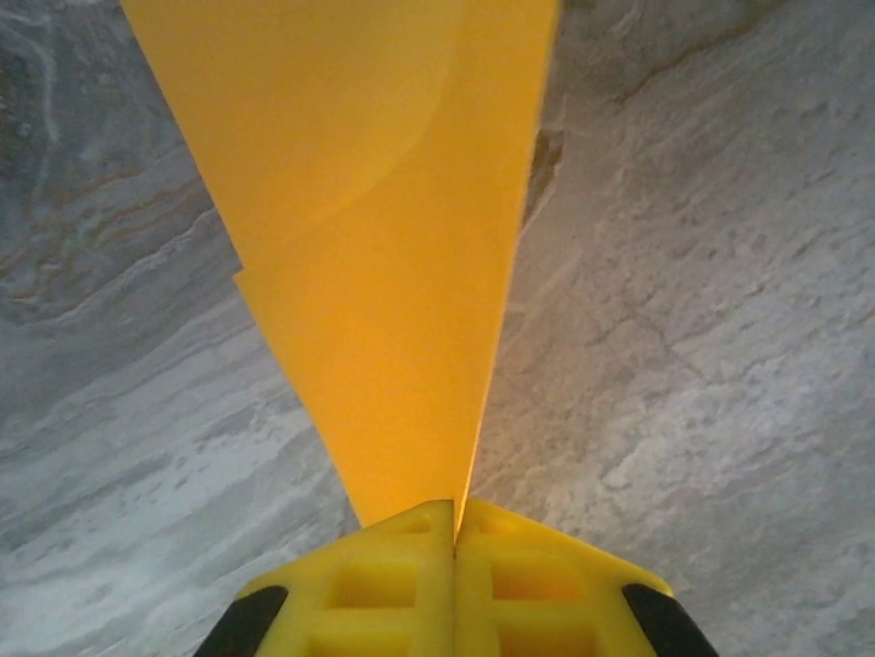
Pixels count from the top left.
Question: vertical distance from gripper axis to the folded paper near x=384, y=247 (tool frame)?
Answer: Up: 0.042 metres.

Question: How far does the TCP still need to travel forward to reach the level of the folded paper near x=384, y=247?
Answer: 0.030 metres.

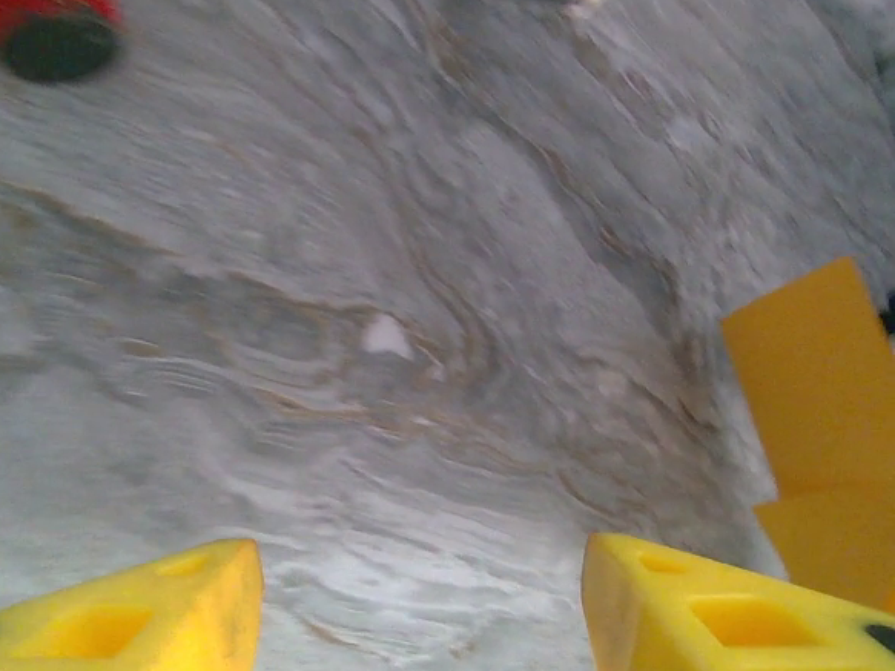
Question: vertical distance from gripper axis to the red tube near x=46, y=13 (tool frame)?
Answer: Up: 0.084 metres.

Question: How far does the TCP still need to travel forward to reach the level of the red tube near x=46, y=13?
Answer: 0.131 metres.

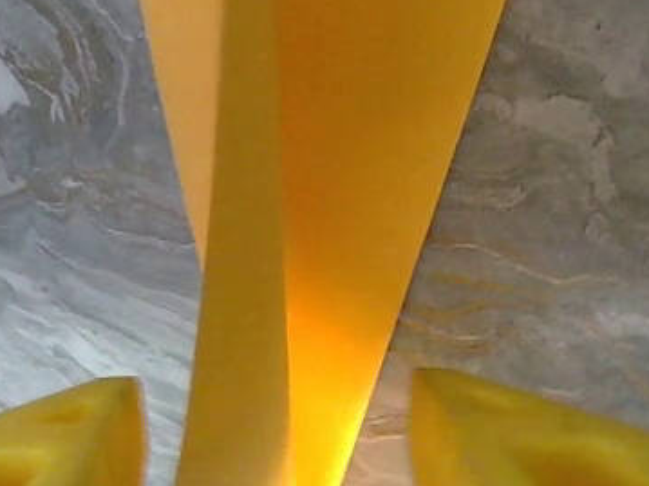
Question: vertical distance from gripper axis to the folded paper near x=376, y=67 (tool frame)?
Answer: Up: 0.032 metres.

Question: How far does the TCP still need to travel forward to reach the level of the folded paper near x=376, y=67?
Answer: 0.042 metres.

